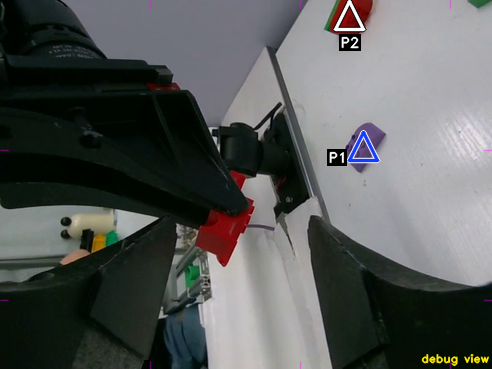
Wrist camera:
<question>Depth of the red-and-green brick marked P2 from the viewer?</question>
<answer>43.0 centimetres.</answer>
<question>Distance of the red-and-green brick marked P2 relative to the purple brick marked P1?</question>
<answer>19.5 centimetres.</answer>
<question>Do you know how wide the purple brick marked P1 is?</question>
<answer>3.6 centimetres.</answer>
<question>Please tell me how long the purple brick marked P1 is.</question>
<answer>5.8 centimetres.</answer>
